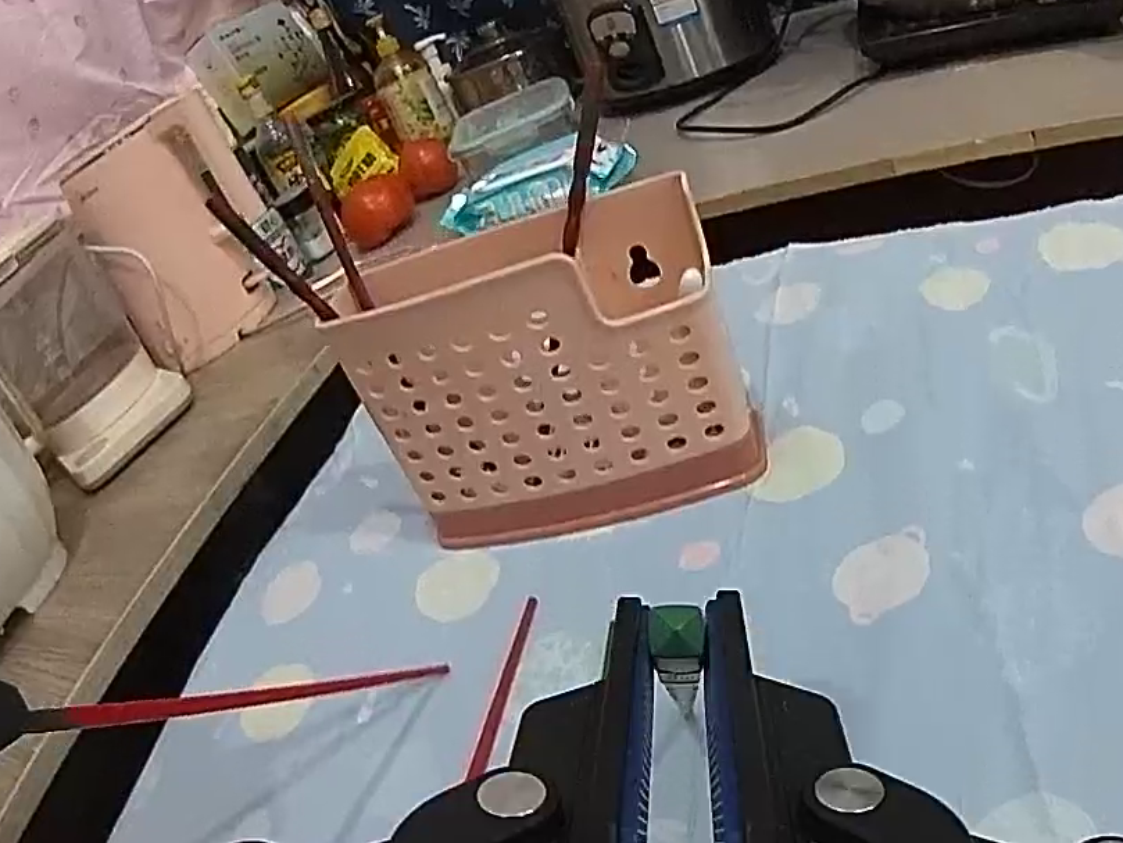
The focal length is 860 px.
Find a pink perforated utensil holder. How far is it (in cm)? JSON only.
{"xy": [540, 390], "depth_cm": 39.8}
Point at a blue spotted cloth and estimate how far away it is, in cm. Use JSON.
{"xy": [1119, 529], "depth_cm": 32.1}
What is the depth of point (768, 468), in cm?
43.1
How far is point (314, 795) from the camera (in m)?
0.345
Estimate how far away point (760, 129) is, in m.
0.778
